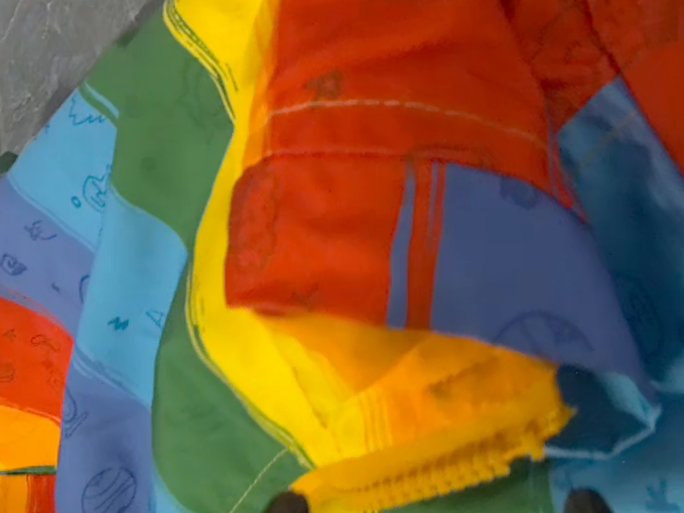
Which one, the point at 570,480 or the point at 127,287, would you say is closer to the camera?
the point at 570,480

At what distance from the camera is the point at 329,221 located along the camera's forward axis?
10.3 centimetres

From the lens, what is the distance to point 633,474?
10.8 cm

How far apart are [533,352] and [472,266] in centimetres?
1.4

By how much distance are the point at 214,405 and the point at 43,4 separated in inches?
9.16

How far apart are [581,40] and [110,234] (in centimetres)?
17.5

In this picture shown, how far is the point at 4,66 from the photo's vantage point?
364mm

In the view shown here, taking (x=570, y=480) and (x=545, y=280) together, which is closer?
(x=545, y=280)

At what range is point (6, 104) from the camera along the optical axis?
37.2 centimetres

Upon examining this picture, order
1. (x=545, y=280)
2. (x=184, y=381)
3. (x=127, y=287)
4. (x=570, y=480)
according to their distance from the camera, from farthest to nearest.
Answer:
(x=127, y=287)
(x=184, y=381)
(x=570, y=480)
(x=545, y=280)

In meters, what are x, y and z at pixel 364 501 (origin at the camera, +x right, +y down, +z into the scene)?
(0.005, 0.040, 0.129)

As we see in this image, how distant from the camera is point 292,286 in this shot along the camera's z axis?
0.343ft

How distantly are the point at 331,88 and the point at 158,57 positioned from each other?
0.121m

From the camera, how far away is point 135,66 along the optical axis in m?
0.219

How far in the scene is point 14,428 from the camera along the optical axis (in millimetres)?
347

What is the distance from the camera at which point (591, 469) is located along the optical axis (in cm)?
11.2

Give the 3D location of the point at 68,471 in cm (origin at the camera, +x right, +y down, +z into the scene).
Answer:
(-9.5, 6.9, 26.9)

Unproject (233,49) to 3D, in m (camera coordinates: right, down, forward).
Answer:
(-0.030, -0.055, 0.188)

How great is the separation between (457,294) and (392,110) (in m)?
0.029

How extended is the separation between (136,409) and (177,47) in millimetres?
121

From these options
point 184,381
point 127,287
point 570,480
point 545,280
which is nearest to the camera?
point 545,280

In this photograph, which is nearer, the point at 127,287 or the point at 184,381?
the point at 184,381

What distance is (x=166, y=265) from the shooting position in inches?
8.89
